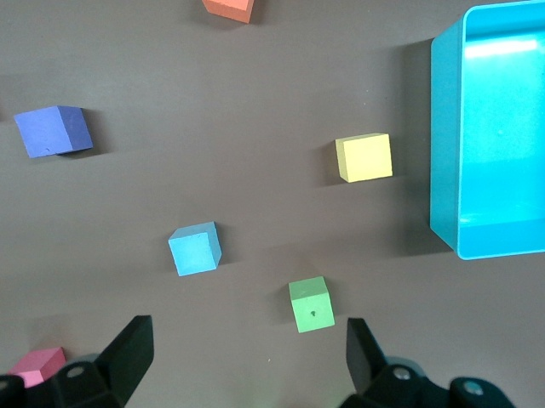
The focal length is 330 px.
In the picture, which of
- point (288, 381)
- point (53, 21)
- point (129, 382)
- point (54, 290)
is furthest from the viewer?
point (288, 381)

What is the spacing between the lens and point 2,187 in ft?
1.731

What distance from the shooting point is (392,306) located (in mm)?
590

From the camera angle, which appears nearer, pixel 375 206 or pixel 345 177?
pixel 345 177

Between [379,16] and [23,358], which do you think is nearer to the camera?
[379,16]

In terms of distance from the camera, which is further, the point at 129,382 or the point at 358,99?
the point at 358,99

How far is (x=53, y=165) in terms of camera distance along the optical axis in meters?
0.521

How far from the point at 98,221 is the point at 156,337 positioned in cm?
23.3

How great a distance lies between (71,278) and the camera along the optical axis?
0.567 metres

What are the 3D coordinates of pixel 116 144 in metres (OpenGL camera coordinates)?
(-0.248, 0.096, -0.514)

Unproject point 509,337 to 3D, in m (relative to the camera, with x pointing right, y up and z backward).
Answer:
(0.439, -0.248, -0.610)

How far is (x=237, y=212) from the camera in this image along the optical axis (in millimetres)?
544

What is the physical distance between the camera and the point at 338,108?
1.665 ft

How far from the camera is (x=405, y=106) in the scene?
509 millimetres

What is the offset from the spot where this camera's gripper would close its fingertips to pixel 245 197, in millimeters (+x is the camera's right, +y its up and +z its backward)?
(-36, 72, -374)

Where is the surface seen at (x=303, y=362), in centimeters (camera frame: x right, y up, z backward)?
(5.4, -29.6, -61.6)

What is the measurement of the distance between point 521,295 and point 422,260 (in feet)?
0.661

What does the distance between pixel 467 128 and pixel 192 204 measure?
454mm

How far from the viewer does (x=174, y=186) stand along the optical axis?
0.532 metres

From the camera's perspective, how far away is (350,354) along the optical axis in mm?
141

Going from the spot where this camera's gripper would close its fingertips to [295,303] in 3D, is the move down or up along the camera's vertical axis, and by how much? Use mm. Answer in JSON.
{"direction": "down", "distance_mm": 97}

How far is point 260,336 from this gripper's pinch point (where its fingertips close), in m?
0.472

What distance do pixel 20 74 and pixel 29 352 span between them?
48.5 centimetres

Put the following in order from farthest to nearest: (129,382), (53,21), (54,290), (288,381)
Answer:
(288,381) → (54,290) → (53,21) → (129,382)

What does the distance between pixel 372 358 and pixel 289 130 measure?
43.5 centimetres

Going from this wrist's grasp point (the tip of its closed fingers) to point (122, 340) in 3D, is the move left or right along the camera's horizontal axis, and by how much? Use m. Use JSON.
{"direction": "left", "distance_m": 0.047}

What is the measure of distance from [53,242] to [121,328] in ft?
0.628
